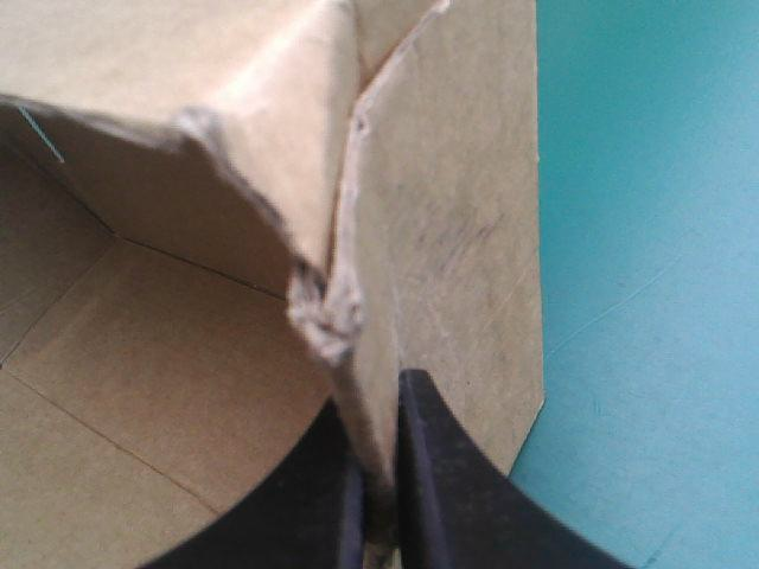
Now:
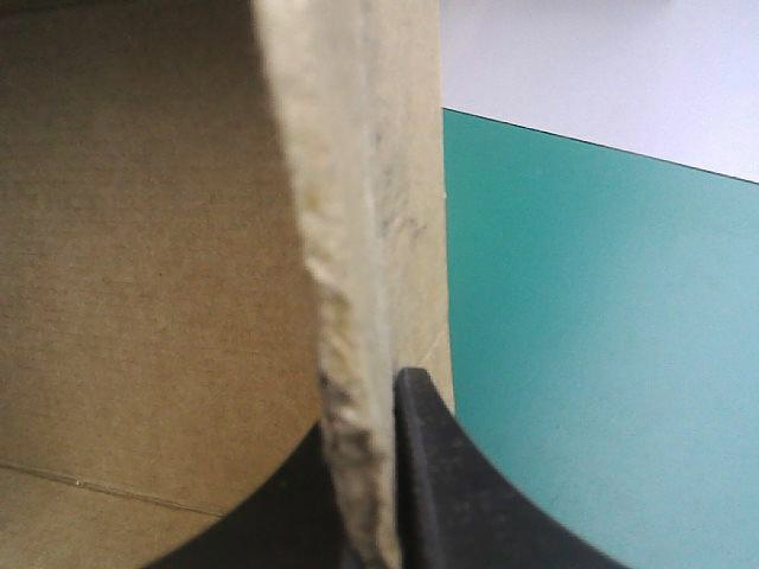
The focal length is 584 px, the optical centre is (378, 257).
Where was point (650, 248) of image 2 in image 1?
out of view
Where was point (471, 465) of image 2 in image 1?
on the gripper
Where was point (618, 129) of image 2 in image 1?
out of view
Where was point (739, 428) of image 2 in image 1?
[726, 111]
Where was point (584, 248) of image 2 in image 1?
out of view
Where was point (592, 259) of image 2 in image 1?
out of view
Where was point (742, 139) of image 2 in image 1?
out of view
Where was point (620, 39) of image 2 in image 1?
out of view
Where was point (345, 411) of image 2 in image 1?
moved
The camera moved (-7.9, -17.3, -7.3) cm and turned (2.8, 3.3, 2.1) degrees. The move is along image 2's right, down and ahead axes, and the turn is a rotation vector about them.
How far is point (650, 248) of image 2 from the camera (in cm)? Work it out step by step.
In image 1: out of view, so can't triangulate
Depth ~ 46.5 cm
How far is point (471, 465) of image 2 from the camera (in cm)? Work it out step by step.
In image 1: it moves with the camera, so can't triangulate
Depth ~ 8.3 cm
